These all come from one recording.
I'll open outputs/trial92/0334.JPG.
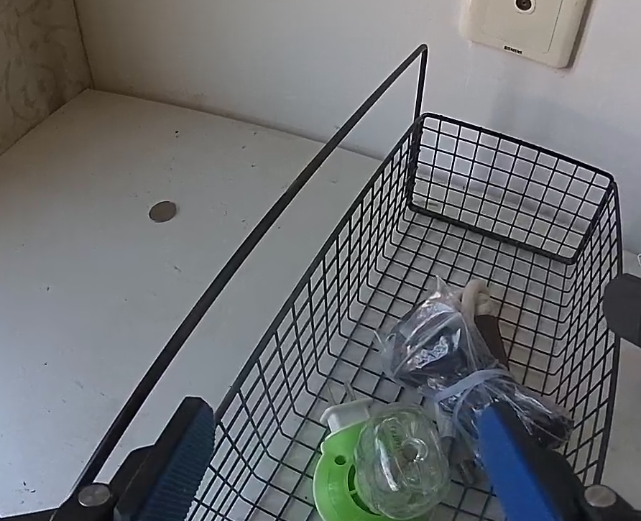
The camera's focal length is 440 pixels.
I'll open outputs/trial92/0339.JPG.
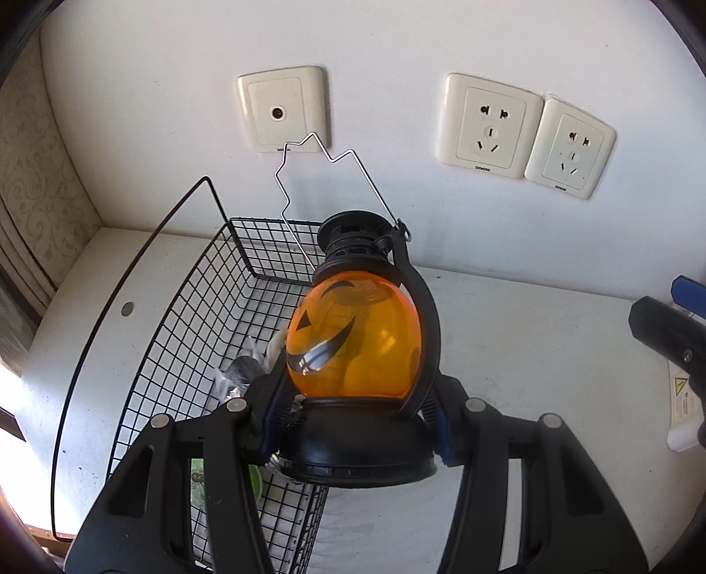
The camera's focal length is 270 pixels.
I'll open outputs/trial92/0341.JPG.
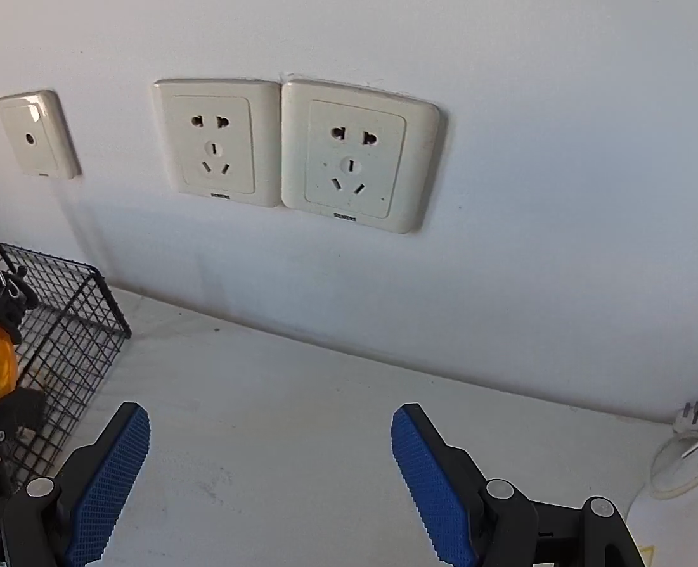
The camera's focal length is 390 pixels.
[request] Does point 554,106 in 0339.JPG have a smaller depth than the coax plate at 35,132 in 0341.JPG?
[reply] yep
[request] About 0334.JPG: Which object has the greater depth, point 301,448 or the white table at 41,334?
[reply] the white table at 41,334
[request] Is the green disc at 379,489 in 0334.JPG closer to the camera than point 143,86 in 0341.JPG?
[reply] yep
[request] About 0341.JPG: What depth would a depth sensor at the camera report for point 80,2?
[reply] 15.4 centimetres
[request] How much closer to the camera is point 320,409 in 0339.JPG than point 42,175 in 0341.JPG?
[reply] 18.3 centimetres
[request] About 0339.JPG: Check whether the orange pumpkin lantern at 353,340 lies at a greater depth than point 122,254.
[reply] nope
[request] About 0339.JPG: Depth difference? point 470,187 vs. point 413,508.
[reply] 6.4 centimetres
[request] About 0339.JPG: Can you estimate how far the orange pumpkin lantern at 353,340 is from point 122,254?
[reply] 49.2 centimetres
